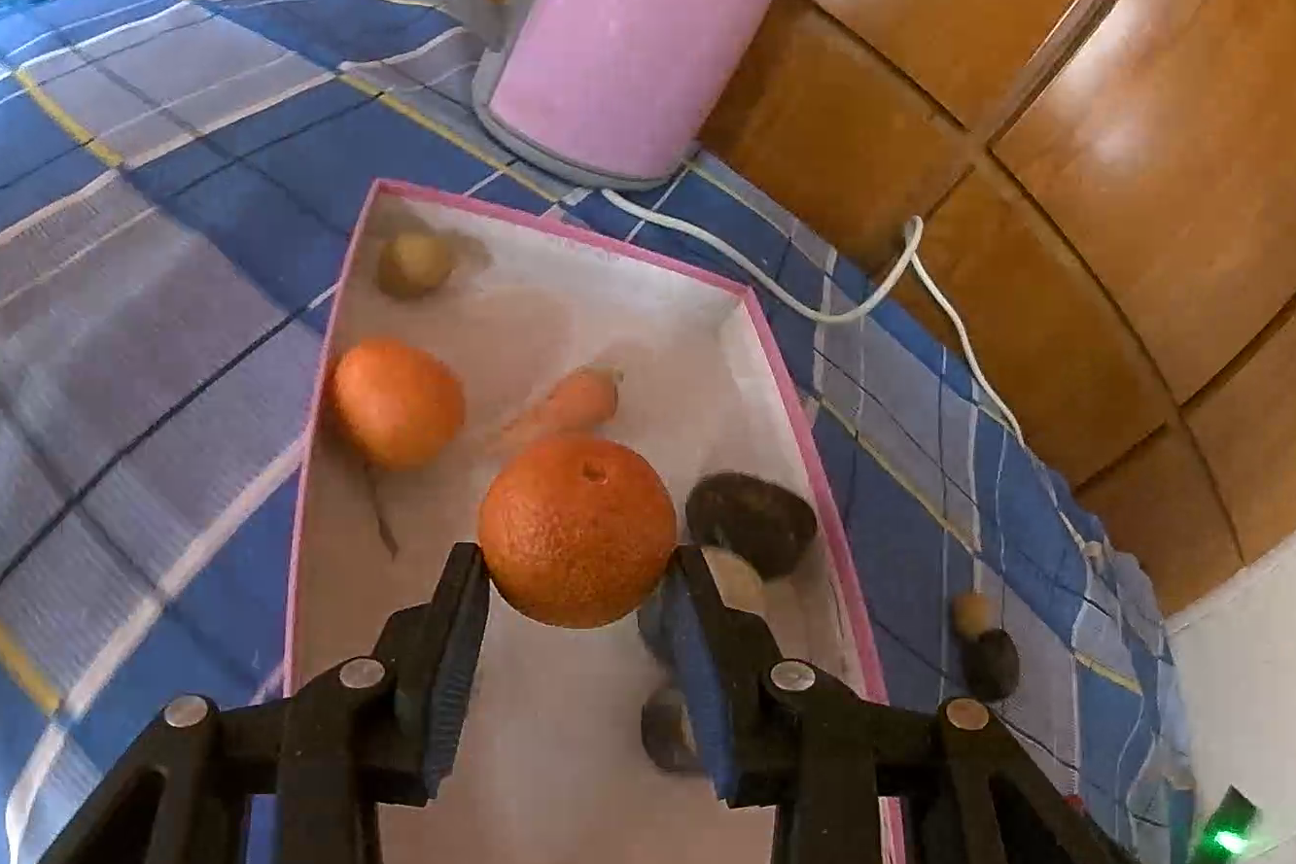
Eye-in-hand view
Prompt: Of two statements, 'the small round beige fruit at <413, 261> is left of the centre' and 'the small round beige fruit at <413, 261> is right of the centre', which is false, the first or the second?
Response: The second.

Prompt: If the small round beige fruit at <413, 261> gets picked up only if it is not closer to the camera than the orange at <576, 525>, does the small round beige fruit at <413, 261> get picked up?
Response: Yes.

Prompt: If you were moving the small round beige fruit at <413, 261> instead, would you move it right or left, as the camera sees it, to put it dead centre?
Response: Right.

